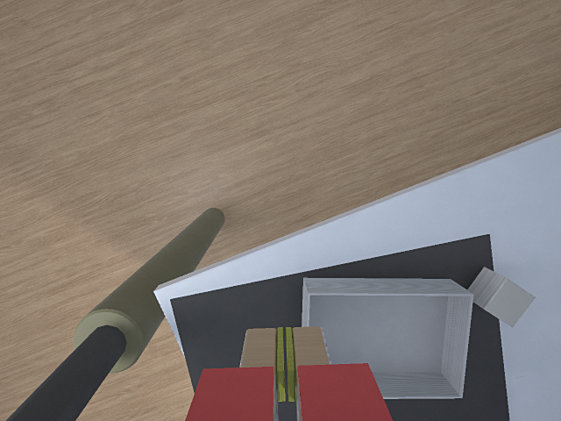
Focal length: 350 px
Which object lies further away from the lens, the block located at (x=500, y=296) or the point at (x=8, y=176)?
the point at (x=8, y=176)
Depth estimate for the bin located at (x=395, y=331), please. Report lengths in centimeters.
49 centimetres
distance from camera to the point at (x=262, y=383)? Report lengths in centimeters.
10 centimetres
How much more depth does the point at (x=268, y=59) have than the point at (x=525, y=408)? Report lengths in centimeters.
78 centimetres
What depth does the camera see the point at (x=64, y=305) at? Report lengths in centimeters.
140 centimetres
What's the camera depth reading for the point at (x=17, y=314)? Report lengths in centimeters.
140 centimetres
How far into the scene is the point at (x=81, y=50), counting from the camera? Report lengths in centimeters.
127 centimetres
